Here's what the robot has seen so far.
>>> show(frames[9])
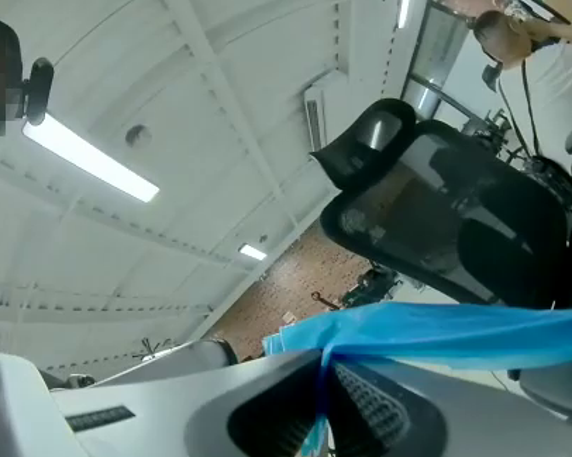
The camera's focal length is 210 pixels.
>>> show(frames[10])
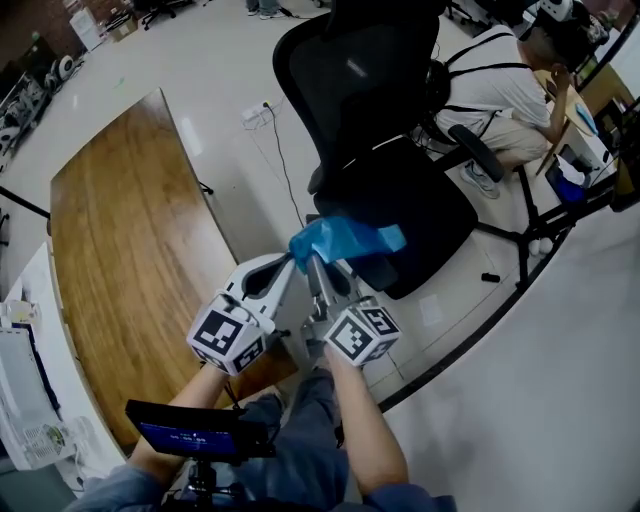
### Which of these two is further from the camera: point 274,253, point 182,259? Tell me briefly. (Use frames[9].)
Of point 274,253 and point 182,259, the more remote from the camera is point 274,253.

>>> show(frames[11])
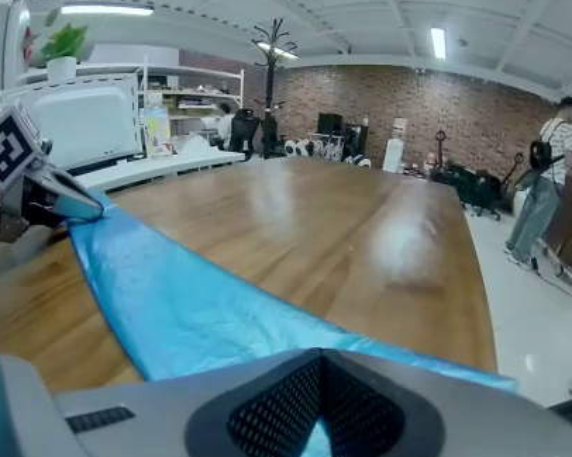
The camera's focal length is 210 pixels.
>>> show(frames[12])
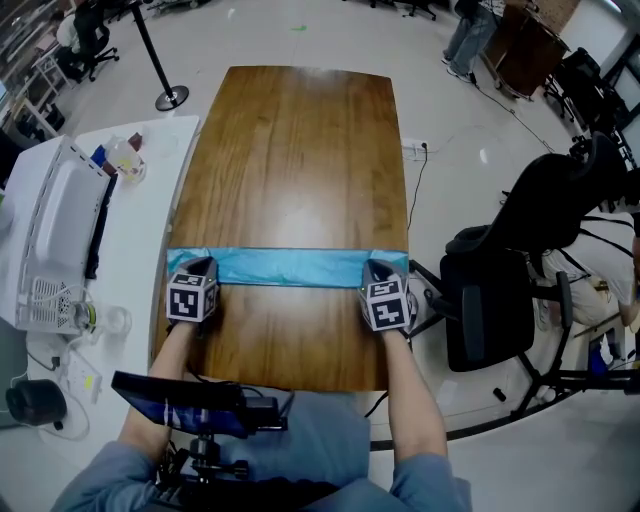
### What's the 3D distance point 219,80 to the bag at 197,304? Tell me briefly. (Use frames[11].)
Between point 219,80 and the bag at 197,304, the distance is 4.76 m.

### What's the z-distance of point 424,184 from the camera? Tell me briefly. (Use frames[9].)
Point 424,184 appears at a camera distance of 0.42 m.

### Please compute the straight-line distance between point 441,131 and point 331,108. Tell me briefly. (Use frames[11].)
Measured in 3D, the distance from point 441,131 to point 331,108 is 2.57 m.

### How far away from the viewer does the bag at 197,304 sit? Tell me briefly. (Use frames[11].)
Looking through the camera, the bag at 197,304 is about 0.14 m away.

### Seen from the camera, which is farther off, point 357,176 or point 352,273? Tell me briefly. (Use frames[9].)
Depth comparison of point 357,176 and point 352,273: the farther is point 352,273.

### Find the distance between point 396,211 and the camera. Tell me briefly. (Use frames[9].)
From the lens, point 396,211 is about 0.41 m away.

